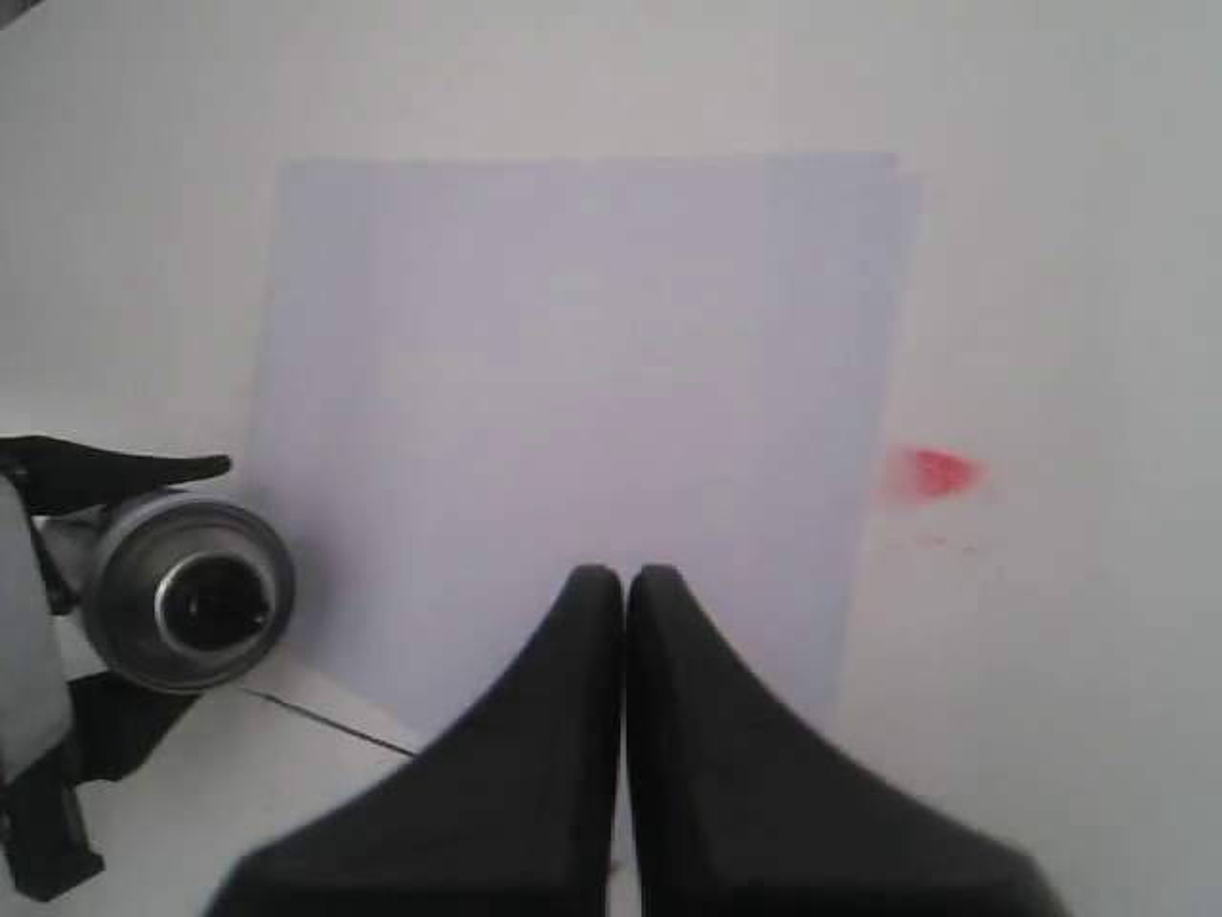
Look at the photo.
Which one's nearer, the red stain or the can? the red stain
What would you say the width of the can is? In inches, please. 2.5 inches
i need the depth for the paper
In inches, please. 12.1 inches
